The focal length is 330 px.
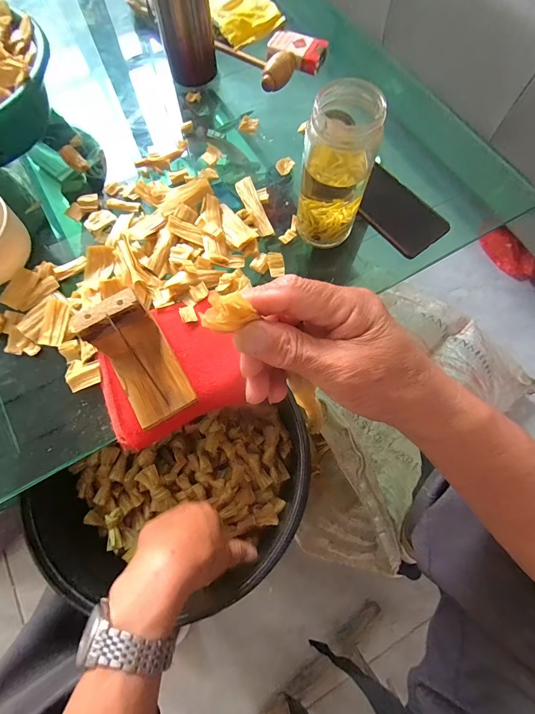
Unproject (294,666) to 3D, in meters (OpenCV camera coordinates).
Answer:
(0.051, 0.581, 0.614)

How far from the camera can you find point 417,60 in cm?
78.2

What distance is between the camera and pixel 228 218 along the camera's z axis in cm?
41.6

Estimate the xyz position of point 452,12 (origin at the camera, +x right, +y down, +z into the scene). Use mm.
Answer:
(379, -706, 671)

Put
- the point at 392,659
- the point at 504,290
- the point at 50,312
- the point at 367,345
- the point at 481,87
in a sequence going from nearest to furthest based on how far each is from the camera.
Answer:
the point at 367,345, the point at 50,312, the point at 392,659, the point at 481,87, the point at 504,290

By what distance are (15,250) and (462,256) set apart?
0.995 meters

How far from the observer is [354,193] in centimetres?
35.6

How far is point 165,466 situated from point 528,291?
1020 millimetres

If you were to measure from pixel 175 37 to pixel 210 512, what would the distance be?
616 mm

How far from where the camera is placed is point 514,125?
66.3 cm

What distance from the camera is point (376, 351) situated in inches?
6.92

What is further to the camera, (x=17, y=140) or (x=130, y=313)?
(x=17, y=140)

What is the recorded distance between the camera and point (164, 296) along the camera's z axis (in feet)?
1.252

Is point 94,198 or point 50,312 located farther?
point 94,198

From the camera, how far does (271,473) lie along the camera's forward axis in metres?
0.455

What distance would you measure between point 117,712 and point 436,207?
812 mm

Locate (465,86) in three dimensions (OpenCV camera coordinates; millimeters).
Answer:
(438, -598, 725)

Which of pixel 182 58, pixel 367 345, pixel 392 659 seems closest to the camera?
pixel 367 345

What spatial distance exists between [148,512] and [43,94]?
1.937 feet

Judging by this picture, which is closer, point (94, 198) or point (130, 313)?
point (130, 313)

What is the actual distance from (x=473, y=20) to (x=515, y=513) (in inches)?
35.97

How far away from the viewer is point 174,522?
302mm

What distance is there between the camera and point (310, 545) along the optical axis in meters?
0.652
